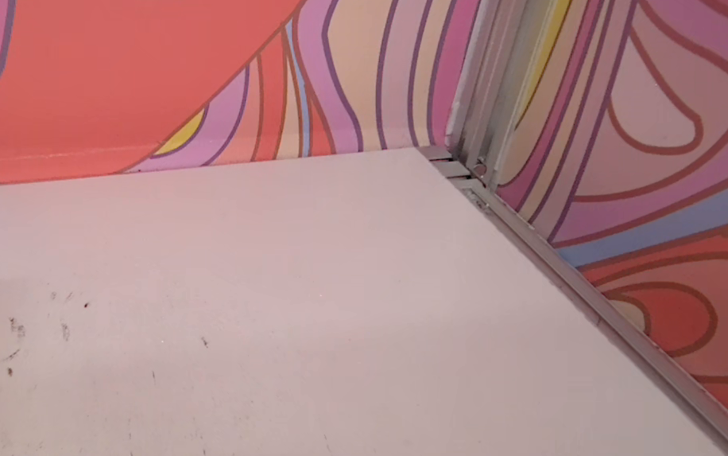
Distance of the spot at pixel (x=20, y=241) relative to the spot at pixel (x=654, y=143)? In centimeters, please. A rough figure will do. 40 cm
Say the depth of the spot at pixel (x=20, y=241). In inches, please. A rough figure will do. 12 in
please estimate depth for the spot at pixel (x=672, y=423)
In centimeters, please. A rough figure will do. 28 cm
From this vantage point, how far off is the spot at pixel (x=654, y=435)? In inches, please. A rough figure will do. 11 in
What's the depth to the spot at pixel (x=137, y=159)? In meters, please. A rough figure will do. 0.42 m
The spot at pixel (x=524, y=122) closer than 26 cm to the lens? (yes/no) no
